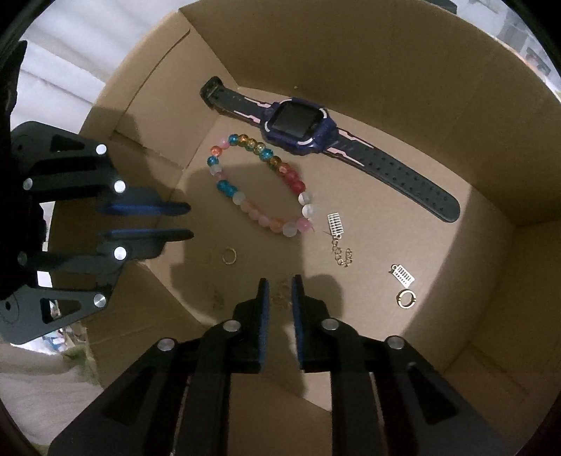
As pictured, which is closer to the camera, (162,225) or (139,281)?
(139,281)

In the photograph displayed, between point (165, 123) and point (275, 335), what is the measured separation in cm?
18.9

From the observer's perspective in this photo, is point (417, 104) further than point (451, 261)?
No

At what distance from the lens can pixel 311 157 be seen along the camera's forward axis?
0.154 meters

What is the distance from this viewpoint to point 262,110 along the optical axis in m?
0.162

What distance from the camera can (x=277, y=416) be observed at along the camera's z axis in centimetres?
10.2

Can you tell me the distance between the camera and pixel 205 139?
18.6 cm

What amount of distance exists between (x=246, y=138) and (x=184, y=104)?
63 mm

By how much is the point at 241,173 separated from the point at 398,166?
123 millimetres

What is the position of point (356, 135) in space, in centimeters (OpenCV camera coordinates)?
(6.0, -7.3, 14.4)

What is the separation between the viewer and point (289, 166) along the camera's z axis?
0.154 meters

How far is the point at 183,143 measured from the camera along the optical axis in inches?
6.63

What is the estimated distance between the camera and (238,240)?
6.58 inches

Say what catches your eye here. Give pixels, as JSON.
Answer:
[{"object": "short chain", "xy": [336, 239]}]

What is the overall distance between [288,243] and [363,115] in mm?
113

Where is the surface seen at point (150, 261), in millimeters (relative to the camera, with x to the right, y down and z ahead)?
(-134, 30, 196)

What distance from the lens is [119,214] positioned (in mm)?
97

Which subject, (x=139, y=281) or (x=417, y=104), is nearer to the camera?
(x=417, y=104)
